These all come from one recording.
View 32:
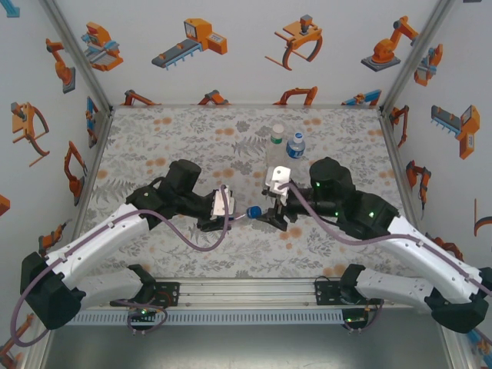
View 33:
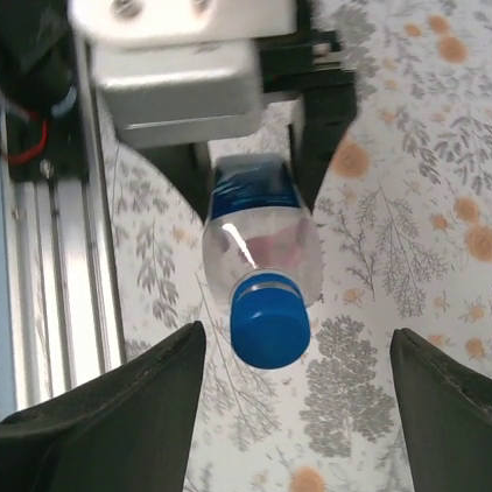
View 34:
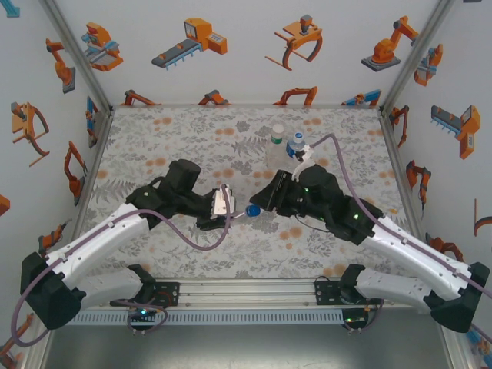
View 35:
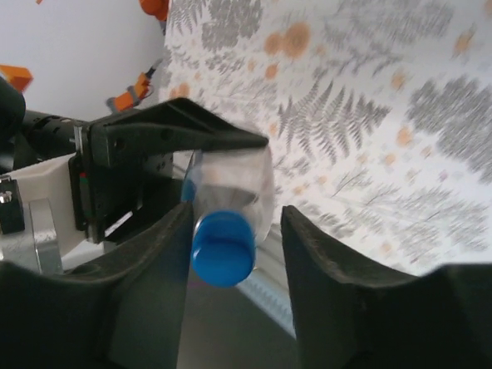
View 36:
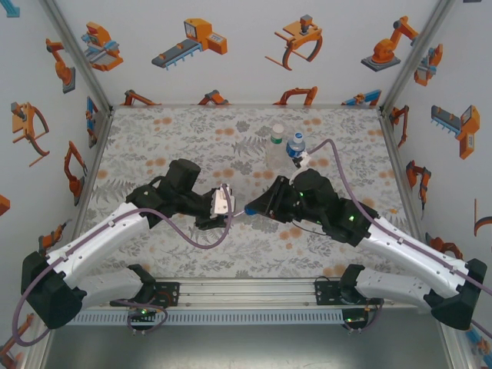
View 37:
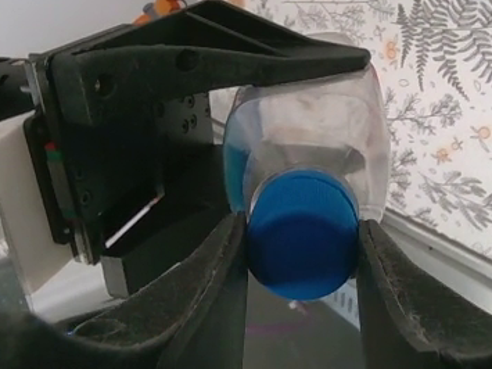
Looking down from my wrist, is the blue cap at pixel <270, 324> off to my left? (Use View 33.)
yes

